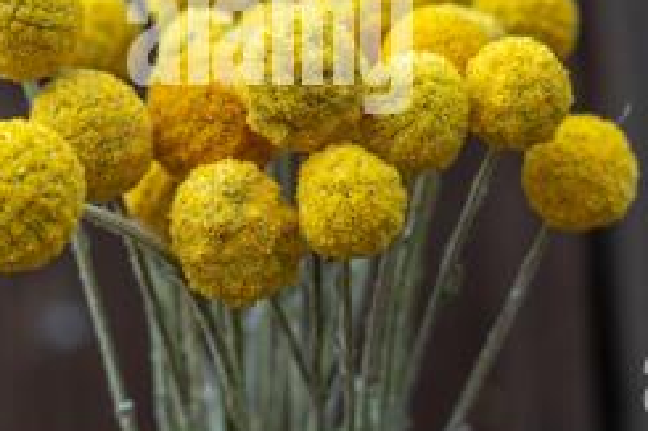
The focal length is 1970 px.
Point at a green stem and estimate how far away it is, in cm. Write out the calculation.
Pixel: (450, 265)
Endpoints: (405, 397), (490, 149)
Span in pixels = √((490 − 405)² + (397 − 149)²) = 262 px
True span ≈ 5.3 cm
Distance = focal length × true span / span in pixels = 1970 × 5.3 / 262 = 39.9 cm
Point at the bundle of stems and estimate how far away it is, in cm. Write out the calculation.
Pixel: (302, 337)
Endpoints: (101, 358), (519, 305)
Span in pixels = √((519 − 101)² + (358 − 305)²) = 421 px
True span ≈ 8.9 cm
Distance = focal length × true span / span in pixels = 1970 × 8.9 / 421 = 41.6 cm
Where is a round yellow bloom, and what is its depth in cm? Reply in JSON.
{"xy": [9, 196], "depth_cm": 34.1}
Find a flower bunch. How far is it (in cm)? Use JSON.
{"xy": [271, 149], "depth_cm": 38.4}
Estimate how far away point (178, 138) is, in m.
0.38
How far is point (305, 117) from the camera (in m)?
0.35
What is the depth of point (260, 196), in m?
0.36
